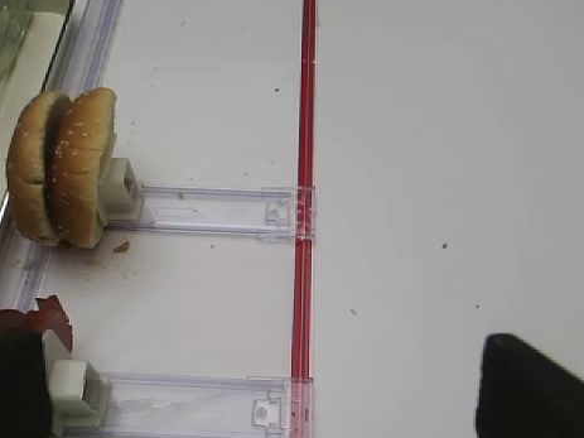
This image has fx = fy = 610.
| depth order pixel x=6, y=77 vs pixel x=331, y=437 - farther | Pixel x=6, y=77 |
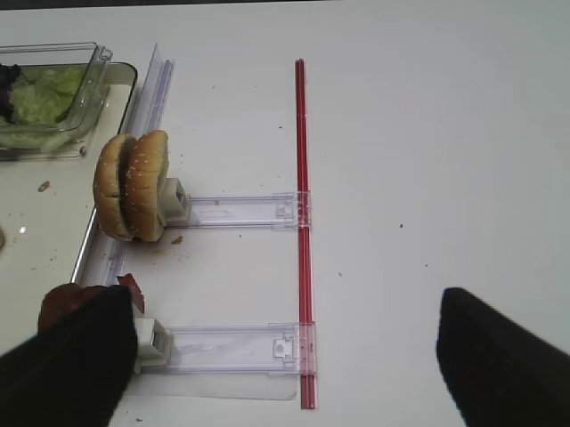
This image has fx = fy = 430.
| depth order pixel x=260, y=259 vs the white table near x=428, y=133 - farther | The white table near x=428, y=133 |
